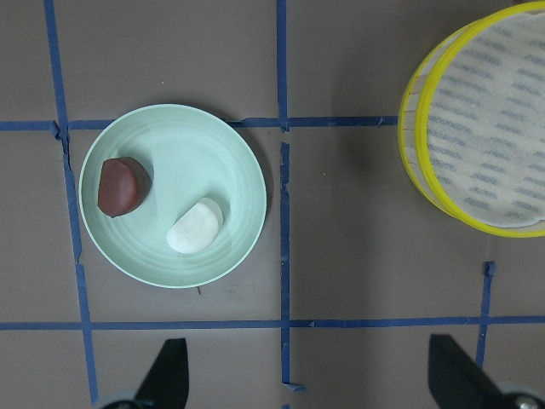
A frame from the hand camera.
Operator: So if I just push forward from here, do I pass within 40 millimeters of the white bun at 197,225?
Robot: no
Operator: Up or down, going by the wrist camera, to point the end effector at the plate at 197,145?
Robot: up
Operator: What side-to-side motion aligns the claw with the brown bun at 122,187?
Robot: left 170 millimeters
Operator: You're trying to reach the plate. Move left or right?
Robot: left
Operator: What's the remaining forward stroke to the brown bun at 122,187?
Robot: 250 millimeters
